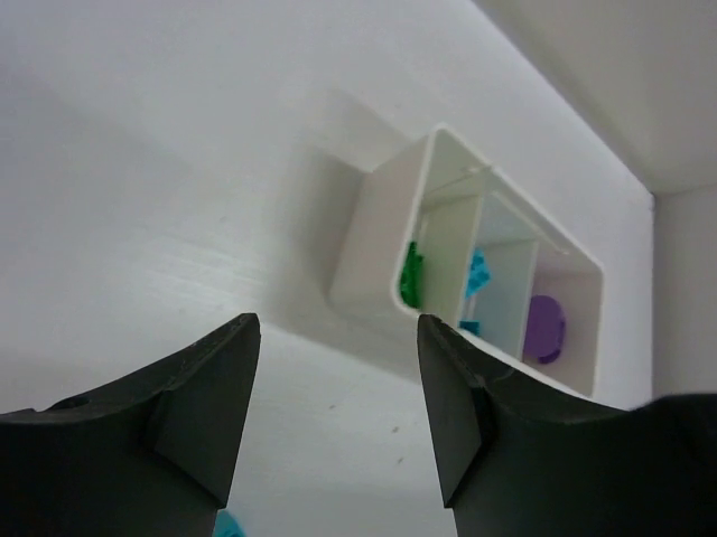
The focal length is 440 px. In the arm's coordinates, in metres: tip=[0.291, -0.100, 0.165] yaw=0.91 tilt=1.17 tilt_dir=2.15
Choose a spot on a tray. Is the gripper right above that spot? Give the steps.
Tray: at (370, 239)
Spot straight below the gripper: (195, 335)
Error right in the picture ≈ 0.106 m
Error up in the picture ≈ 0.069 m
Picture right, in the arm's axes = (cos(yaw), sin(yaw)) = (cos(0.91), sin(0.91)) = (0.614, 0.790)
Picture up, in the arm's axes = (-sin(yaw), cos(yaw)) = (-0.790, 0.614)
Move = error right × picture right + error up × picture up = 0.106 × (0.614, 0.790) + 0.069 × (-0.790, 0.614) = (0.011, 0.126) m
Goal = tip + move = (0.291, -0.100) + (0.011, 0.126) = (0.302, 0.026) m
Length of the move = √(0.011² + 0.126²) = 0.126 m
Lined up (within 0.02 m)? 0.126 ≥ 0.02, so no
